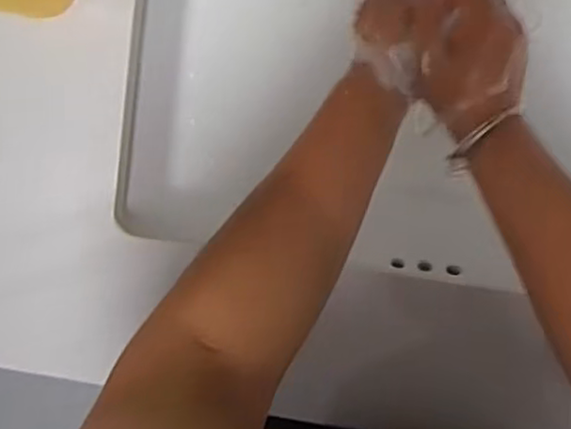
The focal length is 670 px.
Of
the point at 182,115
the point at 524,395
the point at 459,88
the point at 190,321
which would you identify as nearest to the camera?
the point at 190,321

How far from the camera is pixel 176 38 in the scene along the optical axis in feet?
2.024

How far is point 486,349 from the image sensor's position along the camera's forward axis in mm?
544

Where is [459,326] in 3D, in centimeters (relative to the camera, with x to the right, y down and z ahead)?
(14.4, 9.0, 54.7)

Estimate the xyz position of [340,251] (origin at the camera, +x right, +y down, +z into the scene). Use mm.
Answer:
(36, 21, 419)

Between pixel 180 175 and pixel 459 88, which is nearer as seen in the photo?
pixel 459 88

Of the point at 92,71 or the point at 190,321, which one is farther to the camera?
the point at 92,71

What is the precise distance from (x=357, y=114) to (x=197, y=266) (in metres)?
0.133

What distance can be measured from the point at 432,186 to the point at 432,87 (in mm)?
253

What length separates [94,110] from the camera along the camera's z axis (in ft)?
2.143

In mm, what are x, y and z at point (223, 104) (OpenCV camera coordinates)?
(-60, -113, 674)

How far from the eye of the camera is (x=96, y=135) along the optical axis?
2.157 ft

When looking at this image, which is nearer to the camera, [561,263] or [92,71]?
[561,263]

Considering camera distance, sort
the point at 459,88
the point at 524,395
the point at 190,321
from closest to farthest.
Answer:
1. the point at 190,321
2. the point at 459,88
3. the point at 524,395

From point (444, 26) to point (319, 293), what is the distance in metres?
0.188

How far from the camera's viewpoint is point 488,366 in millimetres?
544

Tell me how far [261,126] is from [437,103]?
0.306 metres

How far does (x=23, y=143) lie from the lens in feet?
2.110

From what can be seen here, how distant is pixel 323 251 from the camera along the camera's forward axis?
403 millimetres

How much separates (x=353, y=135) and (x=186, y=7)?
28.6 centimetres

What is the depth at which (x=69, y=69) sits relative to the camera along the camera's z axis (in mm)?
647

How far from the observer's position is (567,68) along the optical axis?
1.943 ft

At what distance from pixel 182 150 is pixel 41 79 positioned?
0.144 m
